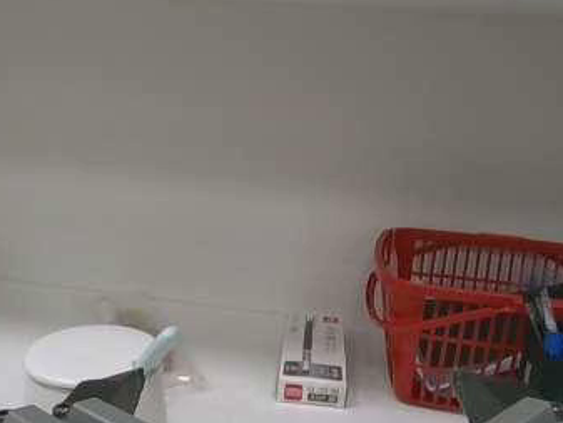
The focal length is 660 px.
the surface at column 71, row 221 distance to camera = 0.73 meters
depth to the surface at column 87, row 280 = 0.74 meters
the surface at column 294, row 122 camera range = 0.67 meters
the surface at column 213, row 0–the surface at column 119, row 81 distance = 0.13 meters
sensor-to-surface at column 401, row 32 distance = 0.64 meters
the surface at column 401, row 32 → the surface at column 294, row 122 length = 0.14 meters
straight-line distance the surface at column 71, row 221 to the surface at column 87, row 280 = 0.07 meters
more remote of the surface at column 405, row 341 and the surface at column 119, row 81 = the surface at column 119, row 81
